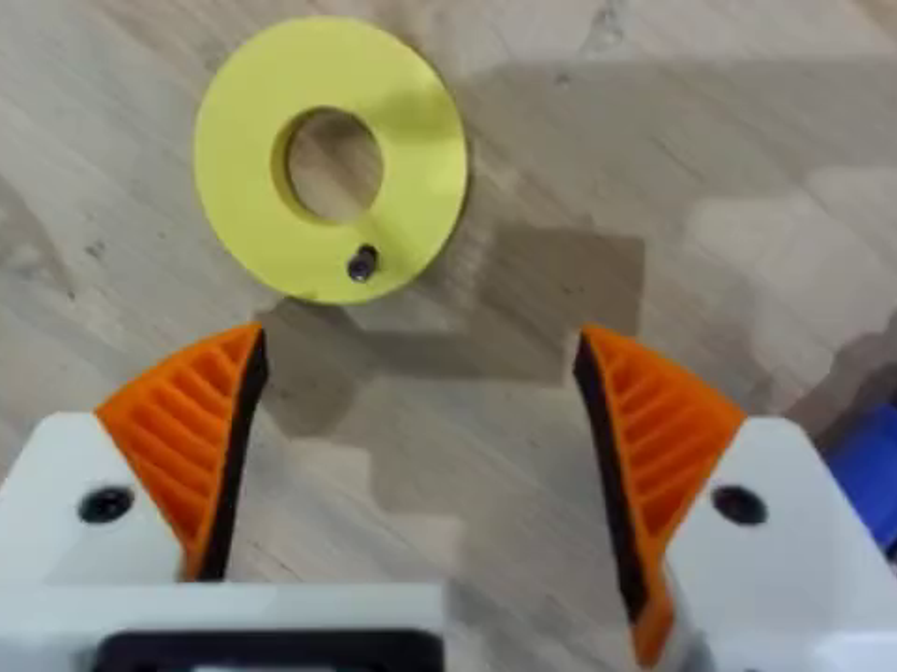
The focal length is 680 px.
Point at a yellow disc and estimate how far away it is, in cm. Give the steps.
Location: (238, 178)
Edges: (193, 161), (468, 161)
Apparent size = 468 - 193 = 275 px
Actual size ≈ 9.1 cm
Distance = focal length × actual size / apparent size = 680 × 9.1 / 275 = 22.5 cm
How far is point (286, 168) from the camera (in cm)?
23.7
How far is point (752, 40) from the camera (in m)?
0.213
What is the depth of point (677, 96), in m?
0.220
